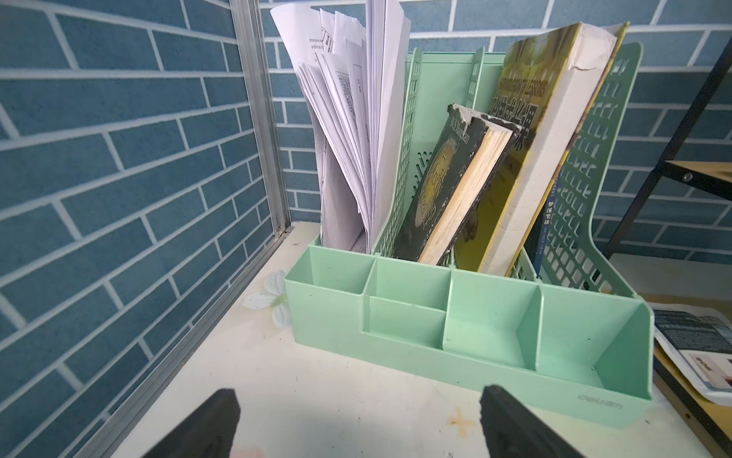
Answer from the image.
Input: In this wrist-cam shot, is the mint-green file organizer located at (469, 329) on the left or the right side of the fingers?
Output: right
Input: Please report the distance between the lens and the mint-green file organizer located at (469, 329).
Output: about 28.2 cm
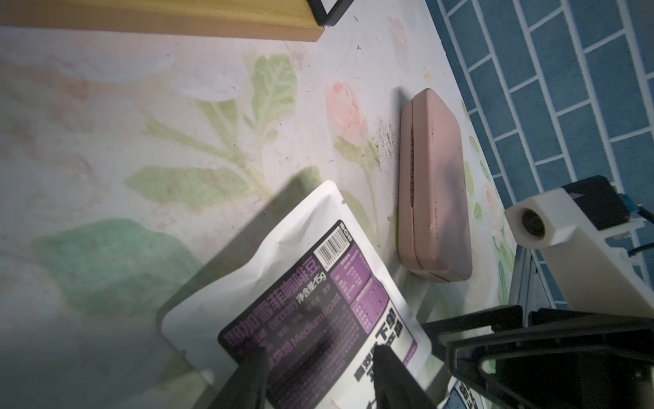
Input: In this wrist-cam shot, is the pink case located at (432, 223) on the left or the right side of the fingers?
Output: right
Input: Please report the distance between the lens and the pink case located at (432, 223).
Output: about 16.5 cm
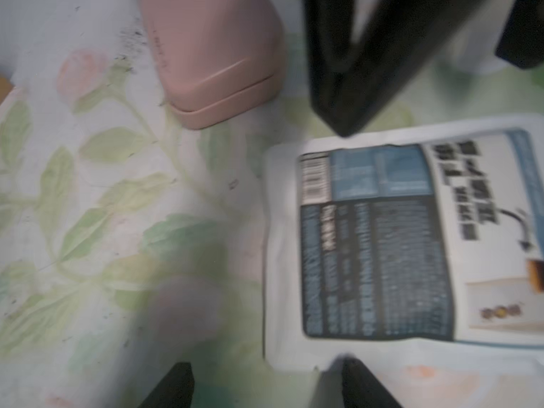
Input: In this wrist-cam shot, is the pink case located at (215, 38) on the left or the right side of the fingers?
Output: left
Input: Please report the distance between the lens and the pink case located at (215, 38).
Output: about 11.7 cm
